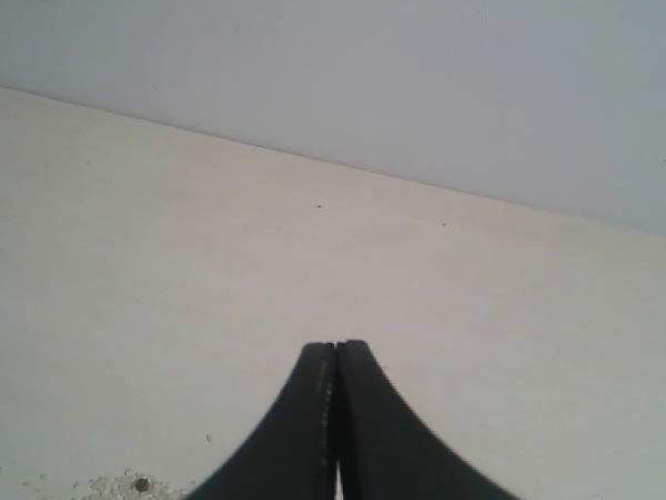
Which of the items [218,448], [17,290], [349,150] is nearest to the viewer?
[218,448]

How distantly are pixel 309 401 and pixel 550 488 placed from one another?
13.31 inches

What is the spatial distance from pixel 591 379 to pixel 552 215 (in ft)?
0.566

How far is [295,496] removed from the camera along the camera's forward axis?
0.066m

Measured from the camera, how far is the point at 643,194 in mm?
493

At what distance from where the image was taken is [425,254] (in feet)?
1.604

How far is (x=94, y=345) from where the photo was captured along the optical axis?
0.410 metres

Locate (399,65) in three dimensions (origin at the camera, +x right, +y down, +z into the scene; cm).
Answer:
(5.5, -15.4, 45.4)

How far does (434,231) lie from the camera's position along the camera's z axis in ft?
1.664

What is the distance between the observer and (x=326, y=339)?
0.427 metres

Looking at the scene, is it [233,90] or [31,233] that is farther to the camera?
[233,90]

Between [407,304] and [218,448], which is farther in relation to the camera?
[407,304]

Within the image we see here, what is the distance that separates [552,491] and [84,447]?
0.306 metres

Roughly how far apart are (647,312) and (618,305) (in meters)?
0.023

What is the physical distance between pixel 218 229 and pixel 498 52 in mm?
275

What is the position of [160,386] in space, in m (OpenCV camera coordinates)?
(-0.122, 0.097, 0.393)

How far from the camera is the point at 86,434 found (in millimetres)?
369

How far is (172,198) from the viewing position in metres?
0.510

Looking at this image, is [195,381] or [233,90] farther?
[233,90]

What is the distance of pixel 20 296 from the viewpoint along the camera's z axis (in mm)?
432

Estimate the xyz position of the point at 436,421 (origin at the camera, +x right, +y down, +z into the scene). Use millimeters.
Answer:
(72, 120, 391)

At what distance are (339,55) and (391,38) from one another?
1.90 inches

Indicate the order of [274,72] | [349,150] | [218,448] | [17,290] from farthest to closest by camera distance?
1. [349,150]
2. [274,72]
3. [17,290]
4. [218,448]
